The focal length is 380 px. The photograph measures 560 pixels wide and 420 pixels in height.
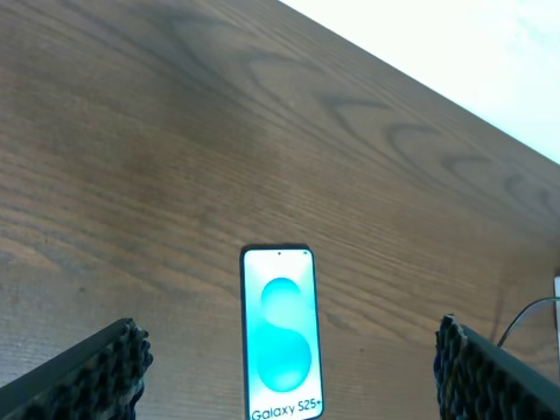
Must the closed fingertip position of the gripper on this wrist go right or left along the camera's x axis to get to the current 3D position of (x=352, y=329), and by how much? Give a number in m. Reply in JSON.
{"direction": "right", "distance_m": 0.073}

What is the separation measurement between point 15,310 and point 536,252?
0.65m

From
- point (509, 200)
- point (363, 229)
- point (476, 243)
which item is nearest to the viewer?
point (363, 229)

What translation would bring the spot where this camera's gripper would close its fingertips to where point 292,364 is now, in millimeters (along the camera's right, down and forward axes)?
(9, 107, 248)

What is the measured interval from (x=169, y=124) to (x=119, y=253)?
125 mm

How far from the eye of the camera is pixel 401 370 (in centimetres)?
40.7

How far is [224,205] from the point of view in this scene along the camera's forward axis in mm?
359

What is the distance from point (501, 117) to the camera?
56.9 centimetres

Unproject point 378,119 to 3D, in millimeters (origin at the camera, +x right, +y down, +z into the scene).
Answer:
(125, -114, 475)

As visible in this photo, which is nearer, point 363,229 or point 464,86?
point 363,229

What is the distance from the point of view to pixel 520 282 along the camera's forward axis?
532 millimetres

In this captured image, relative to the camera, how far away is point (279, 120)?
40.7cm

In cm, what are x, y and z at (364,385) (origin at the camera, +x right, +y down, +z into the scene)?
(8.7, 17.9, 38.2)

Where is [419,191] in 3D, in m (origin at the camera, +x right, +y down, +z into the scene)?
(0.180, -0.023, 0.480)

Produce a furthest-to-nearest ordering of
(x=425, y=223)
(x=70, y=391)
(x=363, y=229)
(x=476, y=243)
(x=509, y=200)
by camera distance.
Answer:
1. (x=509, y=200)
2. (x=476, y=243)
3. (x=425, y=223)
4. (x=363, y=229)
5. (x=70, y=391)

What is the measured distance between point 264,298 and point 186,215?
10.3 cm

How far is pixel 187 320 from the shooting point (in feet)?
1.06

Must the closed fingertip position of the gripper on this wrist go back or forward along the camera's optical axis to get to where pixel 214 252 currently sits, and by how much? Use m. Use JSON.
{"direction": "forward", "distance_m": 0.250}

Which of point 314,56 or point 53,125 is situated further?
point 314,56

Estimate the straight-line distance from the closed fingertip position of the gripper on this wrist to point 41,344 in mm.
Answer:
257

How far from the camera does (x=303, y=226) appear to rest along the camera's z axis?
0.39 meters

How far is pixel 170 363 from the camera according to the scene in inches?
12.16

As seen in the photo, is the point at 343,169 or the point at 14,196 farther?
the point at 343,169

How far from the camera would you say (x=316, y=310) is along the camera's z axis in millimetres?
372

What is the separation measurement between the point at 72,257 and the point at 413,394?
0.36 m

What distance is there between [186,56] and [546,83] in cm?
46.5

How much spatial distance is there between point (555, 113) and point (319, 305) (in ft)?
1.53
